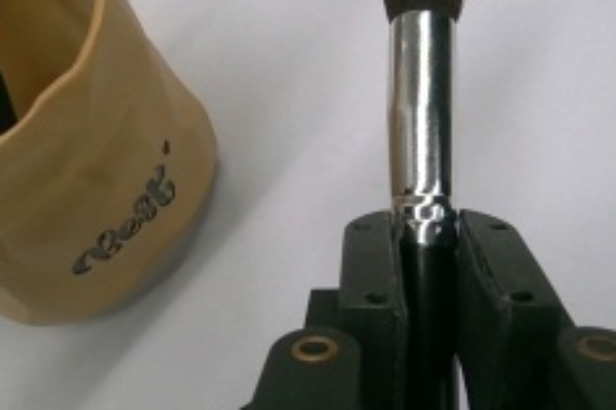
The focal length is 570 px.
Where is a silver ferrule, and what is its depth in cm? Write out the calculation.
Position in the image: (418, 100)
Edge pixels: (420, 11), (423, 244)
Size in the image = sqrt((423 - 420)**2 + (244 - 11)**2) = 233 px
True size ~ 3.8 cm
Distance from the camera = focal length * true size / size in the image = 570 * 3.8 / 233 = 9.3 cm
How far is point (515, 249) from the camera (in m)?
0.08
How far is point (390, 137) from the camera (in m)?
0.09
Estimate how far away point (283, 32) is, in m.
0.20
